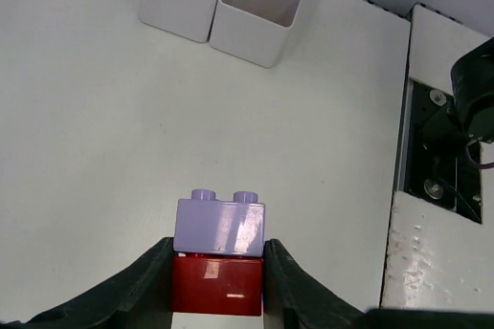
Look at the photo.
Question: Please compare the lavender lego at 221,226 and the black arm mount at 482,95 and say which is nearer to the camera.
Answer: the lavender lego

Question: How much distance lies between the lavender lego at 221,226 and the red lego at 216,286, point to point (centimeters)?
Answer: 2.0 centimeters

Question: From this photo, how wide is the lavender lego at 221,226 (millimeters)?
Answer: 18 millimeters

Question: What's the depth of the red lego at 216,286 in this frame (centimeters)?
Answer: 12.5 centimeters

